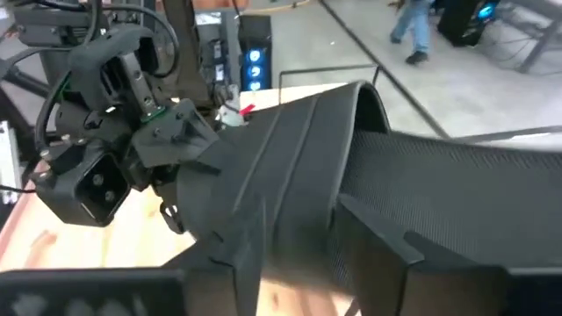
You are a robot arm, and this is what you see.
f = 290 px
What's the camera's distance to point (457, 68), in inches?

109.4 in

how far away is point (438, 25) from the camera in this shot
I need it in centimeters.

336.8 cm

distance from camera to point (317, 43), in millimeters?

3075 mm

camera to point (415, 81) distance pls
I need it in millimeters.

2582 mm

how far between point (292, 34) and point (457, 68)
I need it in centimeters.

173.1 cm

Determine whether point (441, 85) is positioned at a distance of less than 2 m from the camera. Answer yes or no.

no

